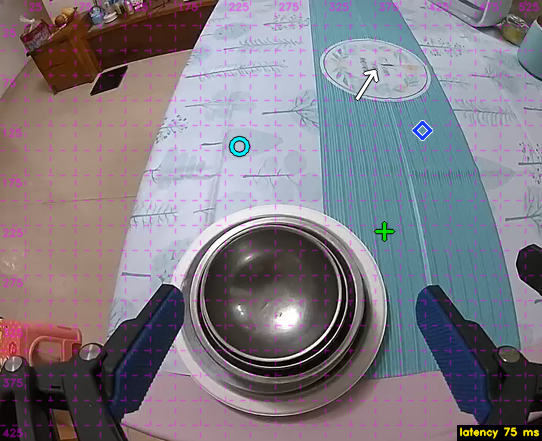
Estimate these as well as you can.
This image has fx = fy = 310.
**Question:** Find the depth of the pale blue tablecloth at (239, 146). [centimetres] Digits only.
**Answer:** 42.7

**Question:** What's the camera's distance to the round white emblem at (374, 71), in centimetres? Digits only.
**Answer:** 48.0

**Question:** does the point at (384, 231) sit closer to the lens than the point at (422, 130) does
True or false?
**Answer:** true

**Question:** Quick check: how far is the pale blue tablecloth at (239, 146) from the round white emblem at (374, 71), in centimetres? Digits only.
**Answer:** 28.3

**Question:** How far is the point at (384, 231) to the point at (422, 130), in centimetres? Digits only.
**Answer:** 18.7

